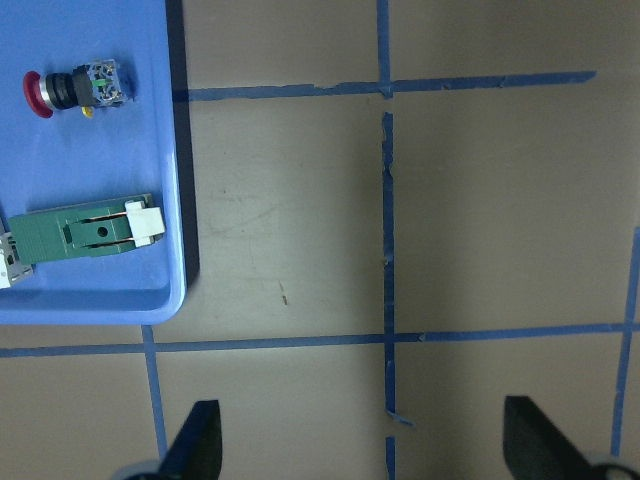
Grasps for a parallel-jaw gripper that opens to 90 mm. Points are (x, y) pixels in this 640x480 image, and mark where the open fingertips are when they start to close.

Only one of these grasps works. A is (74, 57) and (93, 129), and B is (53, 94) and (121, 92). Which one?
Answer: A

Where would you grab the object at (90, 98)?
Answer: [[78, 57], [95, 128]]

